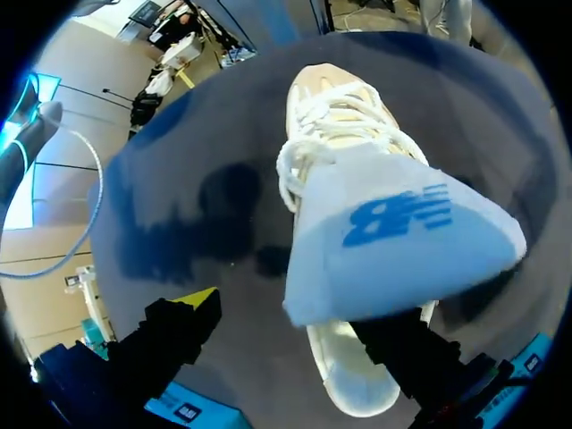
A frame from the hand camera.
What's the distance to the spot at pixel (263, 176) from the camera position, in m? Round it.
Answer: 0.21 m.
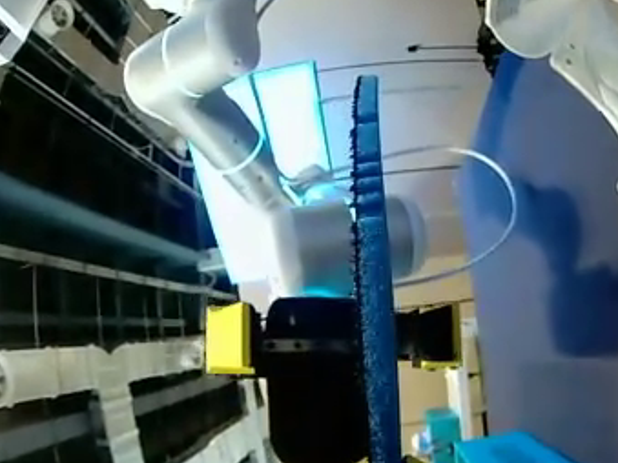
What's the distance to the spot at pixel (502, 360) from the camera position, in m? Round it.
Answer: 0.72 m.
